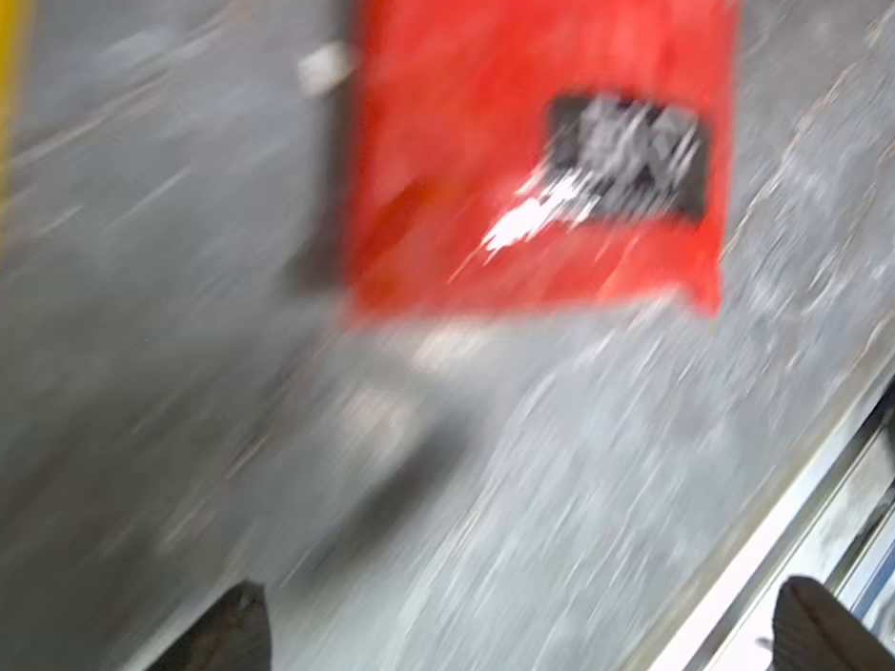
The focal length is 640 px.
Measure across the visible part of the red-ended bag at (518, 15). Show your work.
Physical size ~ 7.2 cm
Edges: (365, 7), (735, 27)
Size in pixels = sqrt((735 - 365)**2 + (27 - 7)**2) = 371 px
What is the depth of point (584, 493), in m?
0.154
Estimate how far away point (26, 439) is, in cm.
9.6
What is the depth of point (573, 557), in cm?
15.3
